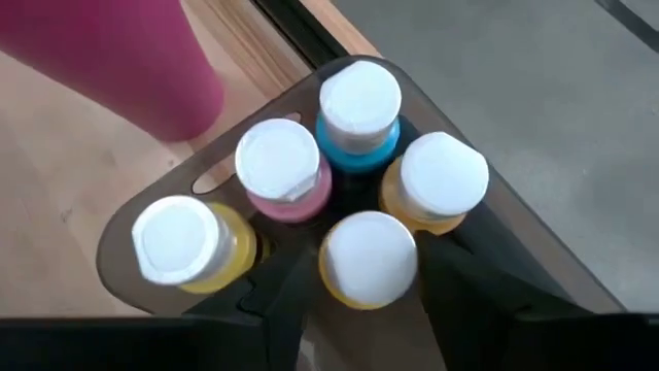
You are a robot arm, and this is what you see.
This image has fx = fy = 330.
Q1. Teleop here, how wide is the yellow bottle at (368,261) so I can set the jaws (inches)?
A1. approx. 1.1 inches

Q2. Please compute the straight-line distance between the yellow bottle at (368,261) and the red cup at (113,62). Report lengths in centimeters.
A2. approx. 13.2 centimeters

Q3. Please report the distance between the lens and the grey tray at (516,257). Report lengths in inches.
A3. approx. 7.0 inches

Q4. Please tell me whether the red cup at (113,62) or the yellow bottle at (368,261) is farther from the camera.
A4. the red cup

